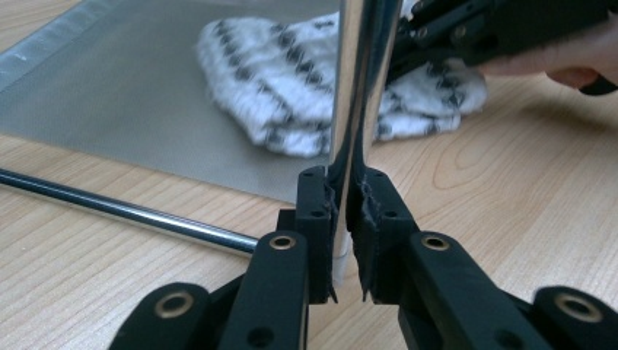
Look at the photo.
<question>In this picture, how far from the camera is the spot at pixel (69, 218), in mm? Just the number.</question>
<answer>160</answer>
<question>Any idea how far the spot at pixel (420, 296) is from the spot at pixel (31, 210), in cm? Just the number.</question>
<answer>19.2</answer>
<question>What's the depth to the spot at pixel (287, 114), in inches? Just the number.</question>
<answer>7.2</answer>
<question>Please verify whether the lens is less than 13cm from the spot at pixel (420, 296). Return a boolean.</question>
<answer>true</answer>
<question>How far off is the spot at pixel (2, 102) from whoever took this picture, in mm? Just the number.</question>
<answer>209</answer>
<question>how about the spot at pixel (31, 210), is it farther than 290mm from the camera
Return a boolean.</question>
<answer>false</answer>
